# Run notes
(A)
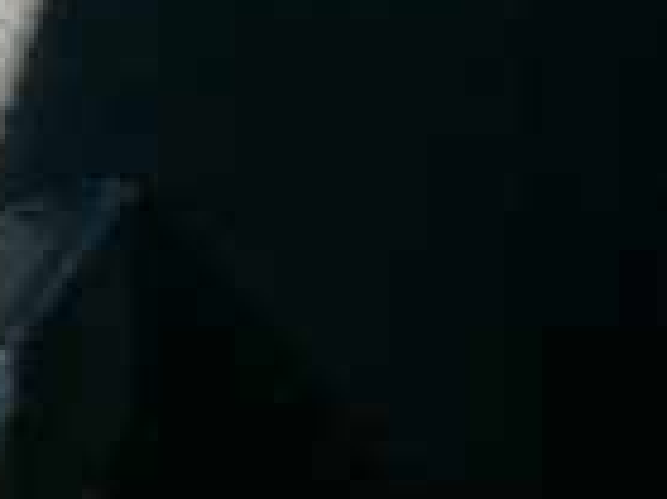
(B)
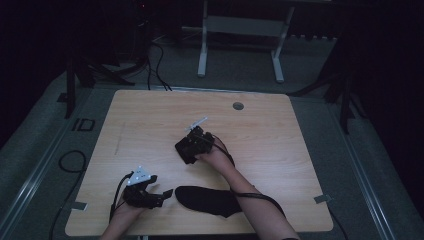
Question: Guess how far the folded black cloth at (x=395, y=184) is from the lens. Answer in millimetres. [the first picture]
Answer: Depth: 96 mm.

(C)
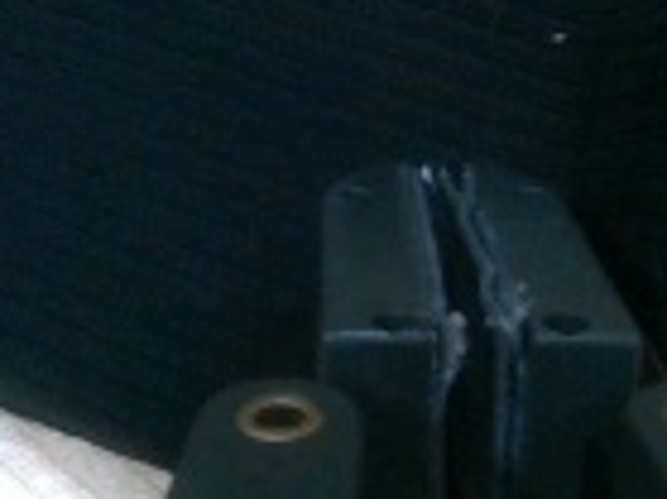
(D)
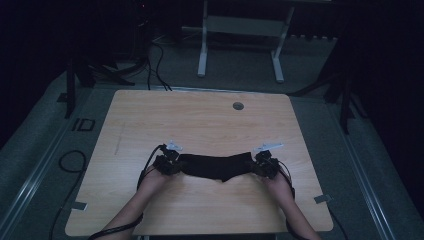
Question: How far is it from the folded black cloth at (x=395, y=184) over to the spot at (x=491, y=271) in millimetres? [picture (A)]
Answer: I get 12 mm.

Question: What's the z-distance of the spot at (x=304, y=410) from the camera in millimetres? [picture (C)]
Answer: It's 72 mm away.

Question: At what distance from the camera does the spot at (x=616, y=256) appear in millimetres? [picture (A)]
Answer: The depth is 92 mm.

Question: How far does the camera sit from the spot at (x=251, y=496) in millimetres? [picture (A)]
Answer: Roughly 91 mm from the viewpoint.

